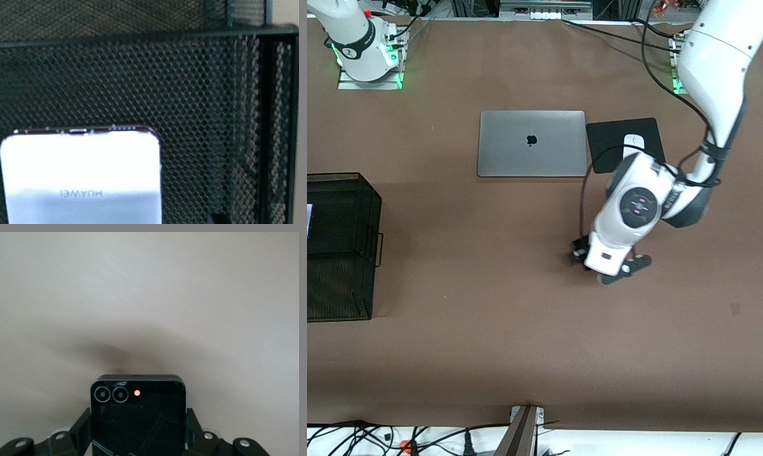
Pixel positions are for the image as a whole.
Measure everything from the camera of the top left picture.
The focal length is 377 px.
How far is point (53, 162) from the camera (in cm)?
17.4
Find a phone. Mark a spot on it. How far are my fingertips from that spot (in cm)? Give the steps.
Where the fingertips would meet: at (99, 222), depth ≈ 16.4 cm
Phone: at (81, 212), depth ≈ 17.9 cm
Ahead = object depth − fingertip depth = 17.9 − 16.4 = 1.5 cm
Right of the fingertips ≈ -1.0 cm
Down from the fingertips ≈ 0.0 cm
Total distance = √(ahead² + right² + down²) = √(1.5² + (-1.0)² + 0.0²) = 1.8 cm
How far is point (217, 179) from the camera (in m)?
0.299
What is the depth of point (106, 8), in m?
0.295
